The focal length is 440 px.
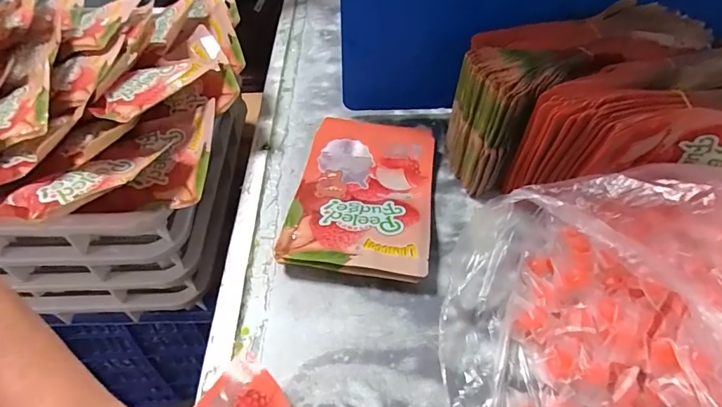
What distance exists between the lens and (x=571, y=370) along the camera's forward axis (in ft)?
1.273

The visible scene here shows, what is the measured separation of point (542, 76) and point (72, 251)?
1.853 ft

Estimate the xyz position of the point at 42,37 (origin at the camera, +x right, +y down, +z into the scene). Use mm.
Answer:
(-482, -251, 671)

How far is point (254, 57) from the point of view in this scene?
1.109 meters

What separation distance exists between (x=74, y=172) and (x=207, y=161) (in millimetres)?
138

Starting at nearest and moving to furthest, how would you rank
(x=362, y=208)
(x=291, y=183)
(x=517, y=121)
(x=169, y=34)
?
(x=517, y=121)
(x=362, y=208)
(x=291, y=183)
(x=169, y=34)

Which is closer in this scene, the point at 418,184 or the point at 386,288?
the point at 386,288

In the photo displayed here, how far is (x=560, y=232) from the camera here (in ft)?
1.559

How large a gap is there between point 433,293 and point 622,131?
0.782 feet

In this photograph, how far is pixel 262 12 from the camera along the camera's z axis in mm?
1036

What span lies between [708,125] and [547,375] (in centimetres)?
29.4

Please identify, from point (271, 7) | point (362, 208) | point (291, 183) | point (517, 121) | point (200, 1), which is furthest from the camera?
point (271, 7)

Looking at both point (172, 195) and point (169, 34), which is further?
point (169, 34)

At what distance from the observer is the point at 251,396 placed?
37.0 cm

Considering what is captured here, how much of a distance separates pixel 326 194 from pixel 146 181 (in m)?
0.207

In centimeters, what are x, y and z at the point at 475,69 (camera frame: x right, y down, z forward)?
(12.3, -14.4, 47.5)

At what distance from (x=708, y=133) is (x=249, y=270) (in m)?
0.493

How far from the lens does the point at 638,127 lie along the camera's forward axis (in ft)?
1.366

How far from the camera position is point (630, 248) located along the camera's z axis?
1.259 feet

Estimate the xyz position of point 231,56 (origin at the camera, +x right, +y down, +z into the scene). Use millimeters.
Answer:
(-189, -215, 648)

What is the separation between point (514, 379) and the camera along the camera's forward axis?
1.336 feet

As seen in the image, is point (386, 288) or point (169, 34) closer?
point (386, 288)

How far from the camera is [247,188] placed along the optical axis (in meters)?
0.563
